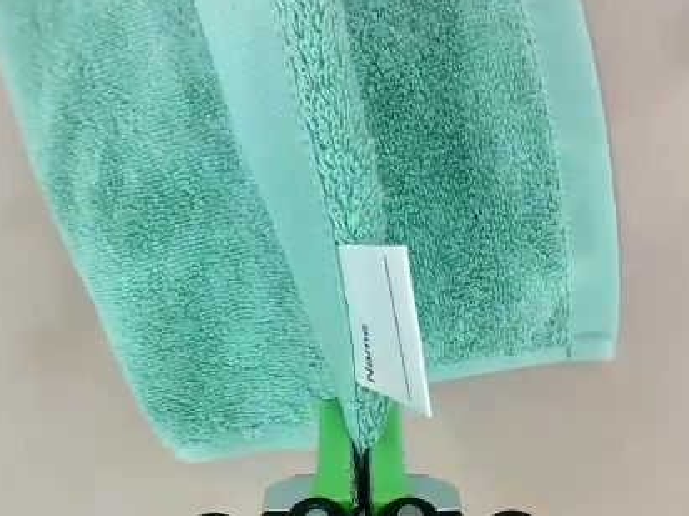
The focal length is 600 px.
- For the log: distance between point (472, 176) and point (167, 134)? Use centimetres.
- 9.4cm
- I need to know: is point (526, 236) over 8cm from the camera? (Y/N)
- Y
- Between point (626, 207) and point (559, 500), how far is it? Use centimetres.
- 12.6cm
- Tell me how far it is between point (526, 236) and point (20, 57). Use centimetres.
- 17.7cm
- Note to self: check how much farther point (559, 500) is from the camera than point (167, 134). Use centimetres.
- 4.6cm
